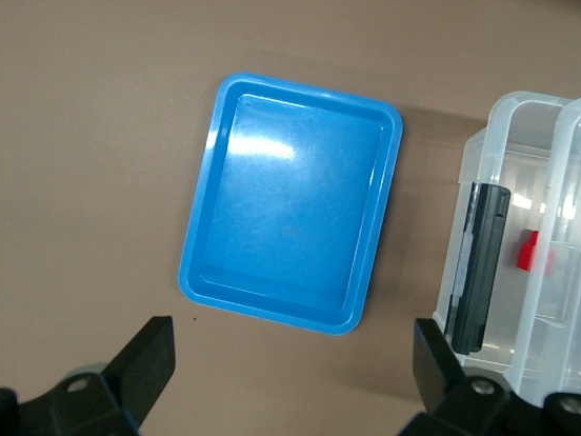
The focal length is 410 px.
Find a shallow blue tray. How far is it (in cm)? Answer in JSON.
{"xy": [205, 248], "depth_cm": 59.7}
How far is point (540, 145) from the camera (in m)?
0.57
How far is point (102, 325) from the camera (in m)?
0.60
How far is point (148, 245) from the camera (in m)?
0.60
